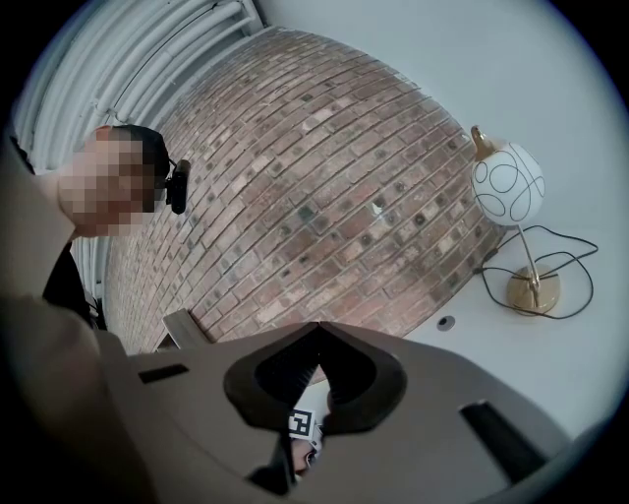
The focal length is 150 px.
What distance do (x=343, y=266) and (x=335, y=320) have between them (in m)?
0.174

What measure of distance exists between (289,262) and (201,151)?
1.966ft

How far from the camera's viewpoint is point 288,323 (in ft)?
1.504

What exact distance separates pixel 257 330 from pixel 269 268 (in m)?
0.242

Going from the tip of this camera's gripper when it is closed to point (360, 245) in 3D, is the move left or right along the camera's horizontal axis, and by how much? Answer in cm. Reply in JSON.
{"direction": "right", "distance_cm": 12.6}

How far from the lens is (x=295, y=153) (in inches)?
16.39

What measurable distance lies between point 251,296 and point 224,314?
161 mm

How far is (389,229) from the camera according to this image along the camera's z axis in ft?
1.318

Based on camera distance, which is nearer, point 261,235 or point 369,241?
point 369,241

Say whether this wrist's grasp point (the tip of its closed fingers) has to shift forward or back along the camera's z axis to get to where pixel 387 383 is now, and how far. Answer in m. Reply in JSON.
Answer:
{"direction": "back", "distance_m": 0.065}

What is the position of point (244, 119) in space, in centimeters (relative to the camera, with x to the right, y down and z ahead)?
(-28.4, -50.1, 42.9)

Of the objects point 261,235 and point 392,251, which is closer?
point 392,251

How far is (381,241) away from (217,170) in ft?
2.025

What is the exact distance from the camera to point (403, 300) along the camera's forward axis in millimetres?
410

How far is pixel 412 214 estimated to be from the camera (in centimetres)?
39.0

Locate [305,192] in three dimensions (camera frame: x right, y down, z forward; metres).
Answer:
(-0.039, -0.171, 0.422)

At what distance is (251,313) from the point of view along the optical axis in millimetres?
474

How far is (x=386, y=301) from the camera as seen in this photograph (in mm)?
417

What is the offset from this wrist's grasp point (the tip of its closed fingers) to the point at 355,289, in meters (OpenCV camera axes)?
(0.116, 0.063, 0.319)

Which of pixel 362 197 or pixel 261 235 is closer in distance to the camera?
pixel 362 197

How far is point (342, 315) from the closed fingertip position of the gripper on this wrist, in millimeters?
369

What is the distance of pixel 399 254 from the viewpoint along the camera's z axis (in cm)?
40.3

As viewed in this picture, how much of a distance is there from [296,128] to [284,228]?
1.113ft

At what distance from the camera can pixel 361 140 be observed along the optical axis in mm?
390

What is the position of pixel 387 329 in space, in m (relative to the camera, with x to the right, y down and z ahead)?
(0.222, 0.252, 0.421)
